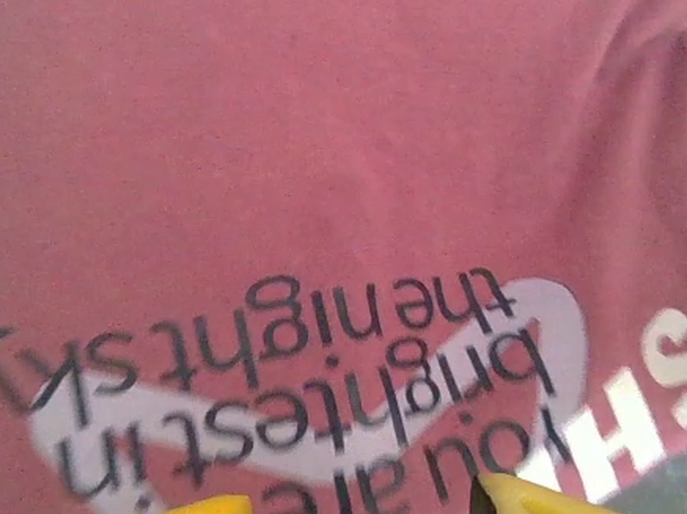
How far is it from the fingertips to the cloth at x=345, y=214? 0.094 meters
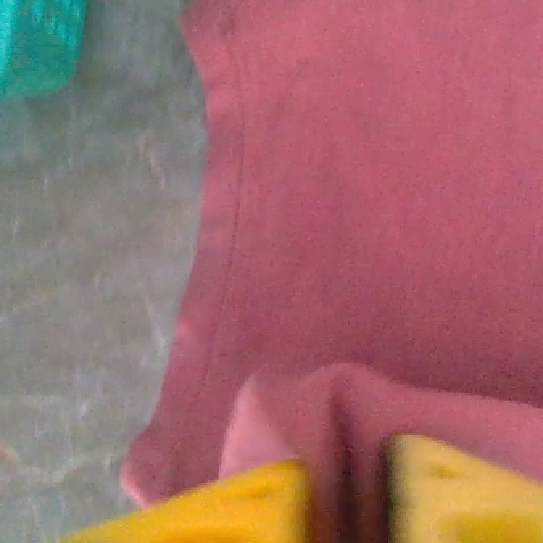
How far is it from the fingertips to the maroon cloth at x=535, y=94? 0.190 meters
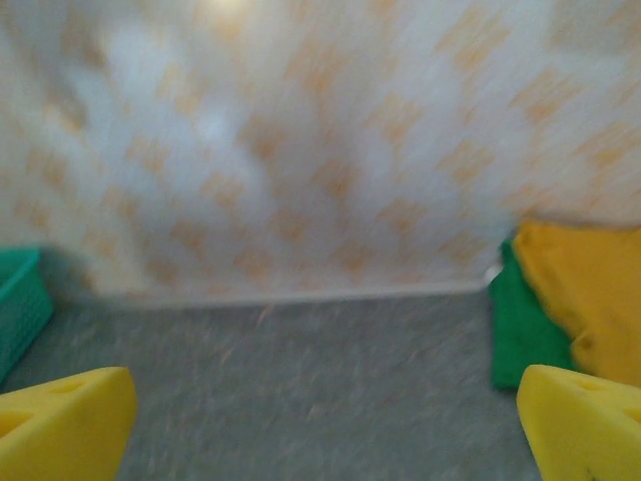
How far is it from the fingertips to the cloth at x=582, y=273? 0.382 meters
